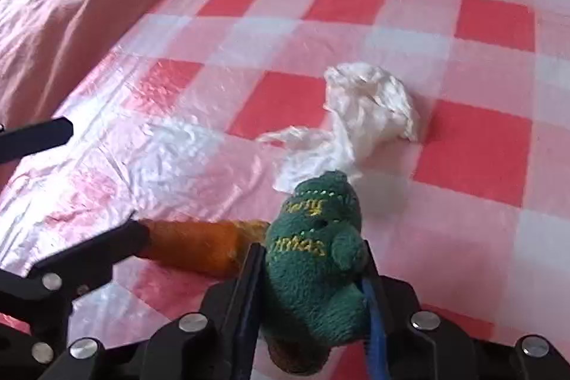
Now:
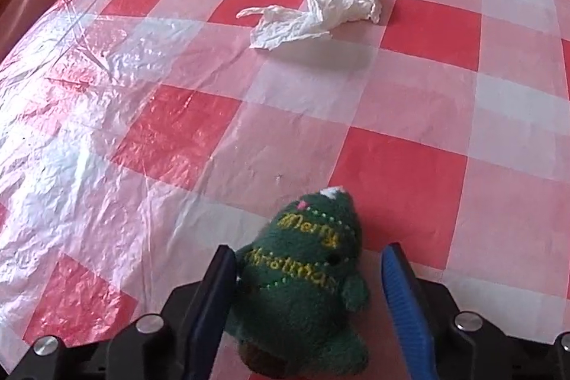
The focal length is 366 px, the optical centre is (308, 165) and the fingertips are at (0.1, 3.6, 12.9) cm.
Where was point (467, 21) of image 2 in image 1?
[516, 131]
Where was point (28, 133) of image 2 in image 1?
[55, 240]
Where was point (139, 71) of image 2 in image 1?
[157, 191]
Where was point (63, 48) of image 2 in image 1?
[86, 145]
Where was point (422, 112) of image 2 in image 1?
[455, 266]
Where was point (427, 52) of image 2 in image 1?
[467, 184]
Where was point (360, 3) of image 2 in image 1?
[393, 118]
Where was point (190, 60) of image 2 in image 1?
[208, 184]
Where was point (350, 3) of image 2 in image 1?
[382, 122]
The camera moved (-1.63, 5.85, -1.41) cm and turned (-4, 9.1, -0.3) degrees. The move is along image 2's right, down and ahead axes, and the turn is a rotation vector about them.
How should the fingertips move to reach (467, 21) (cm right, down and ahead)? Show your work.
Match in image 1: (516, 131)
Lens distortion: too large to triangulate
Depth by eye ≈ 19.3 cm
Right of the camera ≈ 9.6 cm
Down from the camera ≈ -8.7 cm
Offset = (right, down, depth) - fingertips = (9.6, -8.7, 19.3) - (0.1, 3.6, 12.9) = (9.5, -12.3, 6.4) cm
Is that point where the fingertips would close? no
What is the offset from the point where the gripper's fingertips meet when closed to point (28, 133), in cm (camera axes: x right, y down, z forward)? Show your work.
Match in image 1: (55, 240)
Lens distortion: too large to triangulate
Depth by eye ≈ 18.9 cm
Right of the camera ≈ -18.6 cm
Down from the camera ≈ -2.2 cm
Offset = (right, down, depth) - fingertips = (-18.6, -2.2, 18.9) - (0.1, 3.6, 12.9) = (-18.7, -5.8, 6.0) cm
Is that point where the fingertips would close? no
